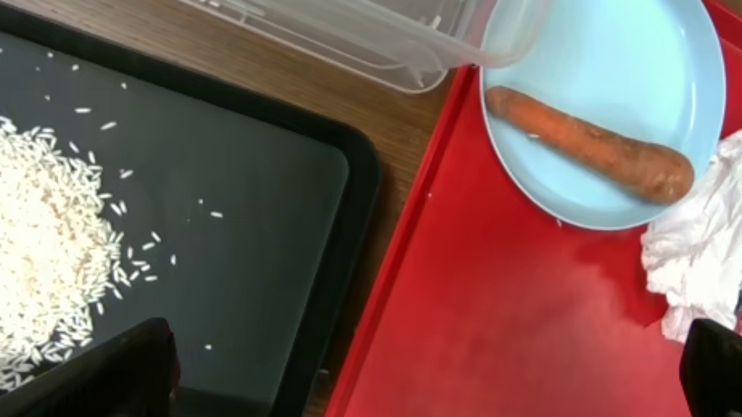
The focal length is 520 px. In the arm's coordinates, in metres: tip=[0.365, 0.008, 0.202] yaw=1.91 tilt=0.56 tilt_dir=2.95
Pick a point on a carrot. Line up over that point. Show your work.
Carrot: pixel (649, 169)
Going straight down, the gripper lands at: (321, 227)
Error right in the picture ≈ 0.195 m
Error up in the picture ≈ 0.034 m
Picture right, in the arm's axes = (cos(yaw), sin(yaw)) = (cos(1.91), sin(1.91)) = (-0.333, 0.943)
Picture up, in the arm's axes = (-sin(yaw), cos(yaw)) = (-0.943, -0.333)
Move = error right · picture right + error up · picture up = 0.195 · (-0.333, 0.943) + 0.034 · (-0.943, -0.333) = (-0.097, 0.173) m
Target = tip + move = (0.365, 0.008) + (-0.097, 0.173) = (0.268, 0.181) m
Length of the move = √((-0.097)² + 0.173²) = 0.198 m
Lined up before the move (within 0.02 m)? 0.198 ≥ 0.02, so no
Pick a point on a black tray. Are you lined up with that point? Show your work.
Black tray: pixel (216, 145)
Going straight down, the gripper lands at: (321, 227)
Error right in the picture ≈ -0.055 m
Error up in the picture ≈ 0.045 m
Picture right, in the arm's axes = (cos(yaw), sin(yaw)) = (cos(1.91), sin(1.91)) = (-0.333, 0.943)
Picture up, in the arm's axes = (-sin(yaw), cos(yaw)) = (-0.943, -0.333)
Move = error right · picture right + error up · picture up = -0.055 · (-0.333, 0.943) + 0.045 · (-0.943, -0.333) = (-0.024, -0.067) m
Target = tip + move = (0.365, 0.008) + (-0.024, -0.067) = (0.341, -0.059) m
Length of the move = √((-0.024)² + (-0.067)²) = 0.071 m
Lined up (within 0.02 m)? 0.071 ≥ 0.02, so no
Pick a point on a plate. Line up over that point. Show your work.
Plate: pixel (620, 65)
Going straight down, the gripper lands at: (321, 227)
Error right in the picture ≈ 0.197 m
Error up in the picture ≈ 0.105 m
Picture right, in the arm's axes = (cos(yaw), sin(yaw)) = (cos(1.91), sin(1.91)) = (-0.333, 0.943)
Picture up, in the arm's axes = (-sin(yaw), cos(yaw)) = (-0.943, -0.333)
Move = error right · picture right + error up · picture up = 0.197 · (-0.333, 0.943) + 0.105 · (-0.943, -0.333) = (-0.165, 0.151) m
Target = tip + move = (0.365, 0.008) + (-0.165, 0.151) = (0.200, 0.159) m
Length of the move = √((-0.165)² + 0.151²) = 0.224 m
Lined up before the move (within 0.02 m)? 0.224 ≥ 0.02, so no
